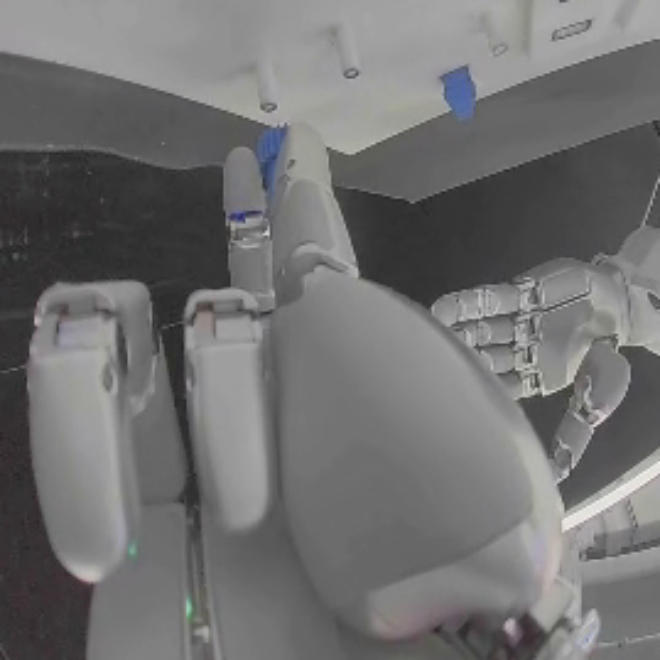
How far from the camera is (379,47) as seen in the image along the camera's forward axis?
5.56 inches

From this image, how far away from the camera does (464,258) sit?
85.7 centimetres

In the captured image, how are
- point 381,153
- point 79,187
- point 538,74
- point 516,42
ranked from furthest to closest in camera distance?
point 79,187 > point 381,153 > point 538,74 > point 516,42

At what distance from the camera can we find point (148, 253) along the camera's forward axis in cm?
59.6

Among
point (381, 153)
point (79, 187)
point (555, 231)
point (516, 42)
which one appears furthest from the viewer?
point (555, 231)

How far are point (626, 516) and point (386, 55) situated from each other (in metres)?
3.652

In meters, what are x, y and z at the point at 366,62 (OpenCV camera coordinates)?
(0.018, -0.114, 0.152)

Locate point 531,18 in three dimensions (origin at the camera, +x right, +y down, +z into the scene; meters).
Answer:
(0.100, -0.123, 0.114)

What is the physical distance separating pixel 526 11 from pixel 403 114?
121 mm

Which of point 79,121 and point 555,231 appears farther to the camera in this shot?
point 555,231

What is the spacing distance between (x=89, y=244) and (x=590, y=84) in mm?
754

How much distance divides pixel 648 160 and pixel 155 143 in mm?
1090

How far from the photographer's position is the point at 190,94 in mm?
140

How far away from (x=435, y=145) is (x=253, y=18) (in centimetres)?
27.8

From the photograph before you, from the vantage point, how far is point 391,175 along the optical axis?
41.1 centimetres

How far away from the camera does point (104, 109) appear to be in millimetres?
131

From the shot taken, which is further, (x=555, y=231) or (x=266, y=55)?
(x=555, y=231)

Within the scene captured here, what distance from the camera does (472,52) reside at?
15.4cm

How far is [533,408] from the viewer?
0.884 m

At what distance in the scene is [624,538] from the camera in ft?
7.135

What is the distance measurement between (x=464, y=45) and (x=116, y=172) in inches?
24.91

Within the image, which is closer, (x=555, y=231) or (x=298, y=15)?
(x=298, y=15)

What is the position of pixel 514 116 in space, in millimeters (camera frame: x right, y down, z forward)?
(191, -174, 278)
